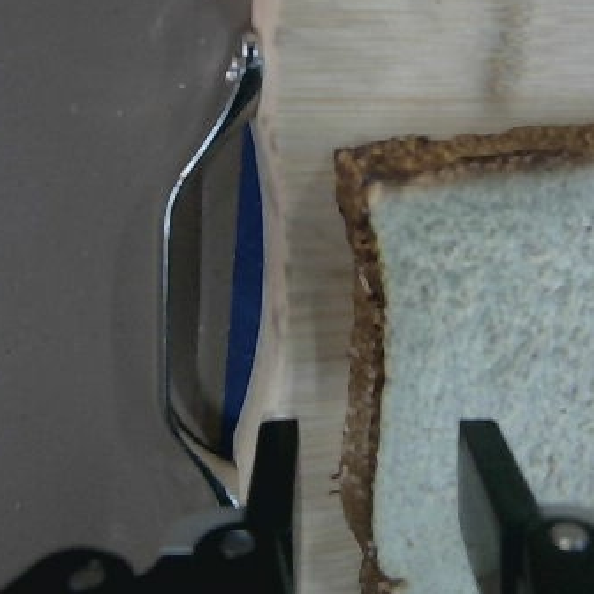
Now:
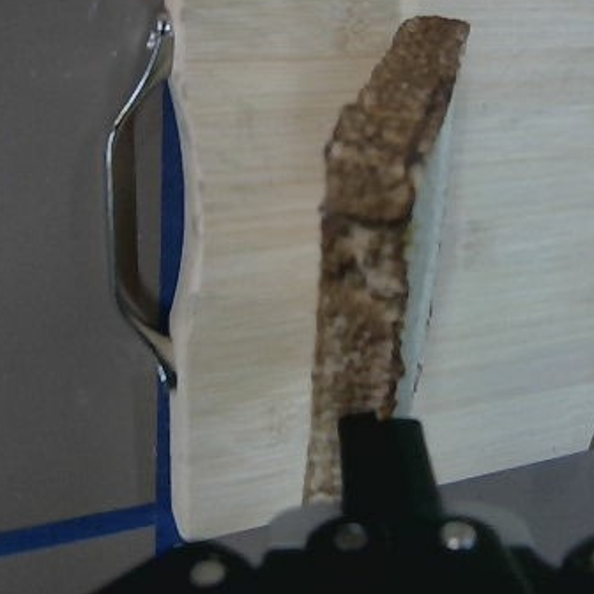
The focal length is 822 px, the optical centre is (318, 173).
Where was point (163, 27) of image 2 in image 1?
[249, 52]
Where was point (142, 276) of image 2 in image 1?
[201, 380]
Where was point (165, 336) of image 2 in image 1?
[226, 461]
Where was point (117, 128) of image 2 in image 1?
[181, 186]
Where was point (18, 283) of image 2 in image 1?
[41, 386]
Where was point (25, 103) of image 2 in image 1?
[59, 149]
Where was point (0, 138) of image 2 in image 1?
[24, 195]
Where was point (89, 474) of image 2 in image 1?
out of view
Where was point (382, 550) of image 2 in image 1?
on the gripper
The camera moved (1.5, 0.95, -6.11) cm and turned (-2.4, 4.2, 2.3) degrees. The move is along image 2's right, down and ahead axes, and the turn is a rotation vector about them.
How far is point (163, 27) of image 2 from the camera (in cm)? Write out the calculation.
Same point in image 1: (249, 52)
Lens distortion: small
Without the rotation = (249, 52) rotated by (2.4, -4.2, -2.3) degrees = (182, 19)
Disparity in x = 182 − 163 = 19 px
Pixels from centre = 182 − 318 = -136 px
Depth = (focal length × move right − pixels from centre × move ahead) ÷ disparity = (822 × 1.5 − (-136) × (-6.11)) ÷ 19 = (1233 − 830.96) ÷ 19 = 402.04 ÷ 19 = 21.2 cm
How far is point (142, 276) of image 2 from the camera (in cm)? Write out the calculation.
Same point in image 1: (201, 380)
Lens distortion: small
Without the rotation = (201, 380) rotated by (2.4, -4.2, -2.3) degrees = (148, 352)
Disparity in y = 352 − 276 = 76 px
Pixels from centre = 352 − 173 = 179 px
Depth = (focal length × move down − pixels from centre × move ahead) ÷ disparity = (822 × 0.95 − 179 × (-6.11)) ÷ 76 = (780.9 − (-1093.69)) ÷ 76 = 1874.59 ÷ 76 = 24.7 cm
